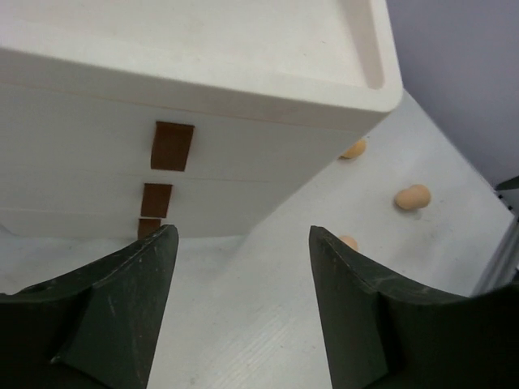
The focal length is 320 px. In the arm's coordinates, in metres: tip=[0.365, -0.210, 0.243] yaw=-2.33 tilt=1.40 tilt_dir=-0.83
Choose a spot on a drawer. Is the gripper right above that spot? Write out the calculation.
Drawer: pixel (94, 137)
Spot straight below the gripper: (170, 308)
Gap right in the picture: about -0.077 m
Gap up in the picture: about 0.052 m
Picture right, in the arm's axes = (cos(yaw), sin(yaw)) = (cos(-2.33), sin(-2.33)) = (-0.688, -0.725)
Picture up, in the arm's axes = (-sin(yaw), cos(yaw)) = (0.725, -0.688)
Move = gap right * picture right + gap up * picture up = -0.077 * (-0.688, -0.725) + 0.052 * (0.725, -0.688) = (0.091, 0.020) m
Target = tip + move = (0.365, -0.210) + (0.091, 0.020) = (0.456, -0.190) m
Length of the move = sqrt(0.091^2 + 0.020^2) = 0.093 m
Lined up (within 0.02 m)? 0.093 >= 0.02, so no
